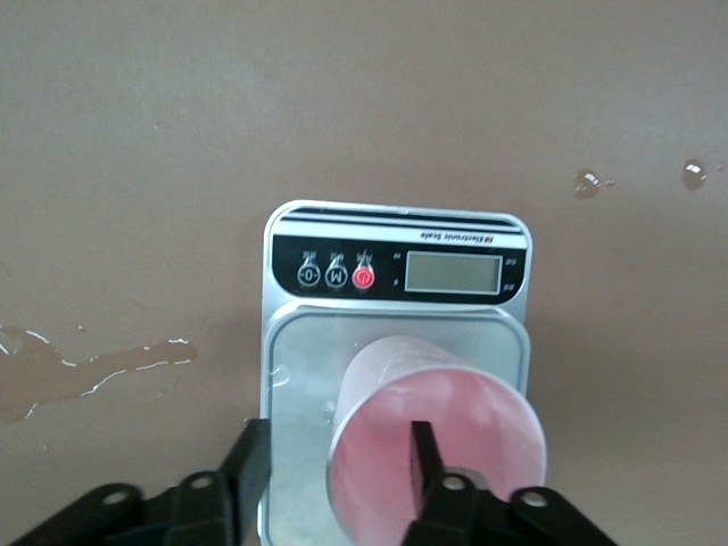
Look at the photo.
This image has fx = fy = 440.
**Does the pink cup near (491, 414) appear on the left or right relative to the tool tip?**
right

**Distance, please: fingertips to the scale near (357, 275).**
9.8 cm

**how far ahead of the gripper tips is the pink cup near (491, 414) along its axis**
3.2 cm

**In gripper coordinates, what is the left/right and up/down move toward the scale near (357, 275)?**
0.5 cm right; 5.7 cm up

